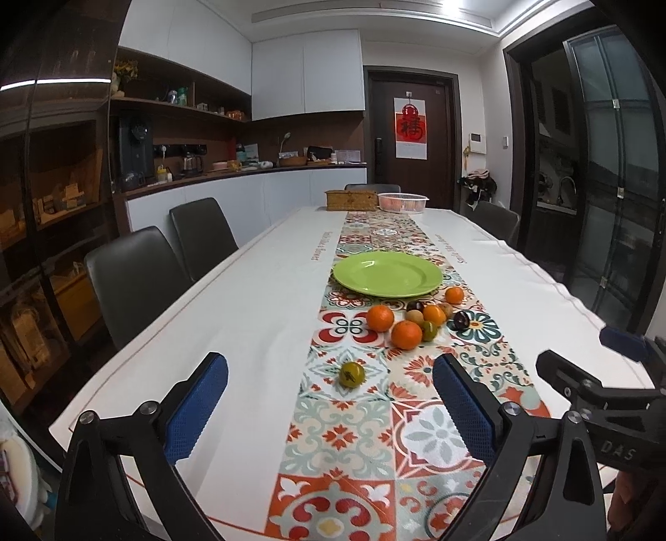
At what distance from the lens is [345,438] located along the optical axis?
8.18 inches

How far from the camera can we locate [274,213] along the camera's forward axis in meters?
2.292

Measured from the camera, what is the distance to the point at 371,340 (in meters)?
0.343

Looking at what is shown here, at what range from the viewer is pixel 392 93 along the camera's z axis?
2.079m

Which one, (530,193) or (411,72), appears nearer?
(530,193)

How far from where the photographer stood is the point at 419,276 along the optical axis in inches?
20.11

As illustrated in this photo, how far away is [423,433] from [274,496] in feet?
0.486

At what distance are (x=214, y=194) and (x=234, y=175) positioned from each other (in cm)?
30.6

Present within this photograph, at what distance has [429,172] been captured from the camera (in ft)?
7.849

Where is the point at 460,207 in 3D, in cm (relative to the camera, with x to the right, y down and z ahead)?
(135.3, -78.2, 232.6)

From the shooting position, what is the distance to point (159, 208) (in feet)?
3.007

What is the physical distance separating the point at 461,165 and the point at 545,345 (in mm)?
2463

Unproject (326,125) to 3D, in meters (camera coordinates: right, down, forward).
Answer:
(-0.038, -1.519, 2.144)

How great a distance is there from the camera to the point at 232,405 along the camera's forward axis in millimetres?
242

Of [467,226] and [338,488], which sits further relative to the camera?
[467,226]

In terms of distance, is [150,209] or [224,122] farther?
[224,122]

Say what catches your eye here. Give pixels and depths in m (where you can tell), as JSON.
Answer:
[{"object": "table", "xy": [258, 300], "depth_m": 0.458}, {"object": "green plate", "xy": [387, 275], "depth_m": 0.524}, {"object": "fruits", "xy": [410, 318]}]

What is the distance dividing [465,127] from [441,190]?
2.505 feet
